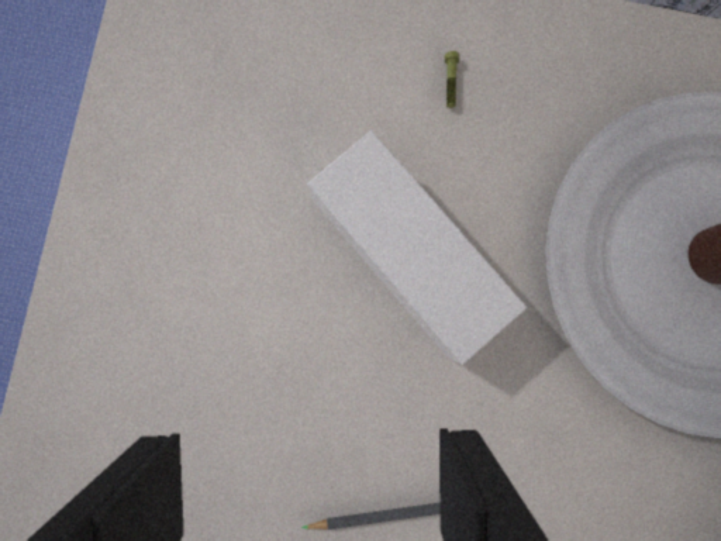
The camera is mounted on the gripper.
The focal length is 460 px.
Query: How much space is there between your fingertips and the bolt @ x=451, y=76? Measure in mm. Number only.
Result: 347
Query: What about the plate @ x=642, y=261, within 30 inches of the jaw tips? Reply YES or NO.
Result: YES
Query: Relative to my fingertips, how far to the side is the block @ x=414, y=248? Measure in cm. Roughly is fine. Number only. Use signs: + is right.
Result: +5
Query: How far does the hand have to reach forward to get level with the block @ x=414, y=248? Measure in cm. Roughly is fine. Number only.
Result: 22
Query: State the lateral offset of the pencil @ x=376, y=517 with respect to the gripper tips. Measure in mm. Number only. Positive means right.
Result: +25
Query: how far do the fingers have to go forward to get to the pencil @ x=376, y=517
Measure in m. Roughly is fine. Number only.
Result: 0.24
